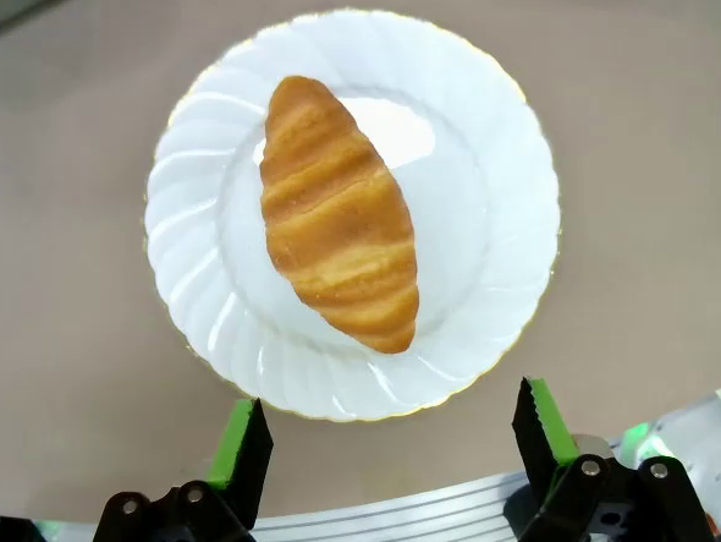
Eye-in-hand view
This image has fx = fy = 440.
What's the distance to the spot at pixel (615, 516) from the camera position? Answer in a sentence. That's 8.3 cm.
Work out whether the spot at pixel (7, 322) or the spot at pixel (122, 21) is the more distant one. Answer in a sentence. The spot at pixel (7, 322), it's more distant.
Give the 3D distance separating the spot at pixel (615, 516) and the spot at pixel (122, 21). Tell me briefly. Straight line: 29.6 cm.
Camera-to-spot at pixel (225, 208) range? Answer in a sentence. It's 21.7 cm away.
